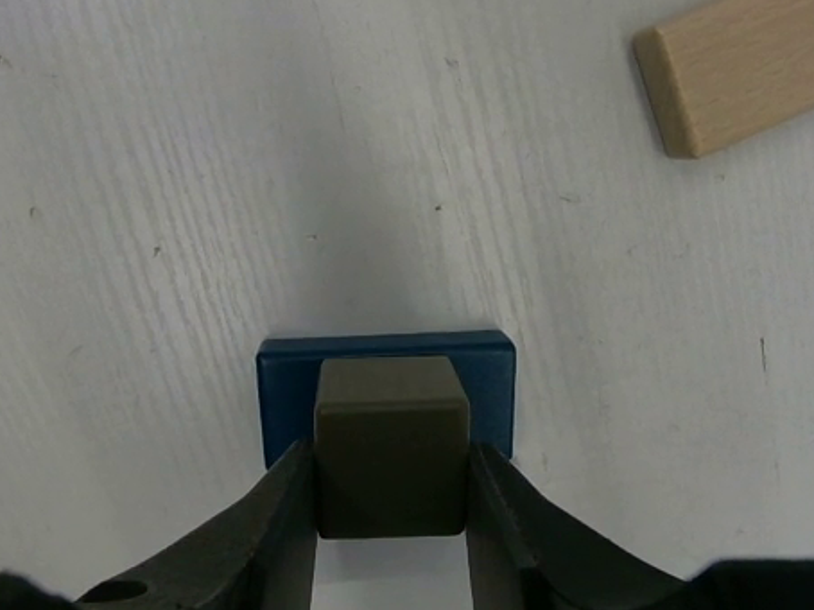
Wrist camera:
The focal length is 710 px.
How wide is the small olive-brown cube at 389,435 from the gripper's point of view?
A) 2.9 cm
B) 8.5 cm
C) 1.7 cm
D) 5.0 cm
A
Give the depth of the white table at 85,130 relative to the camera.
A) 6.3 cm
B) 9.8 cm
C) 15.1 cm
C
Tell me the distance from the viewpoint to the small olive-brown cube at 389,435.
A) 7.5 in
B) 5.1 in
B
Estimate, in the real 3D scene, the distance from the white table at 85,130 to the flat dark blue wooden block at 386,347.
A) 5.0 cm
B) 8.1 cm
B
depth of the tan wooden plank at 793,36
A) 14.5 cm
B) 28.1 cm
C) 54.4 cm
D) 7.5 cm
A
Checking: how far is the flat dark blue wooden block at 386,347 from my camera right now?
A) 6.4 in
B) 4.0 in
A
